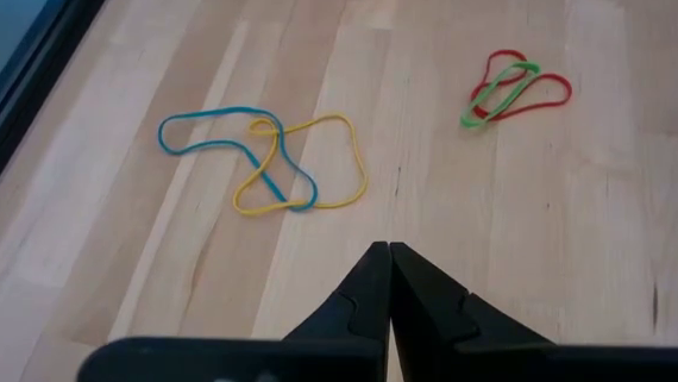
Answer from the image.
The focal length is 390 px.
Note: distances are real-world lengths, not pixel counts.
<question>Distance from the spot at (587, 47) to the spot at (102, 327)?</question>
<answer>41.5cm</answer>
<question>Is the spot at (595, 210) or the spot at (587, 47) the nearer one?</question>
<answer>The spot at (595, 210)</answer>
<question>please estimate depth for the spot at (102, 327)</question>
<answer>25.2cm</answer>
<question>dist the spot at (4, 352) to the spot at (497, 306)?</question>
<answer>32.1cm</answer>
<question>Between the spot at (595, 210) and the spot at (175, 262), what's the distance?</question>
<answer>28.7cm</answer>
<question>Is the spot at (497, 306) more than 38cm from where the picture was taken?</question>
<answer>No</answer>
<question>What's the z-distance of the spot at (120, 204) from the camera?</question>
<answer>28.8cm</answer>
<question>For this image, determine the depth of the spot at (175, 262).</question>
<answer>26.6cm</answer>
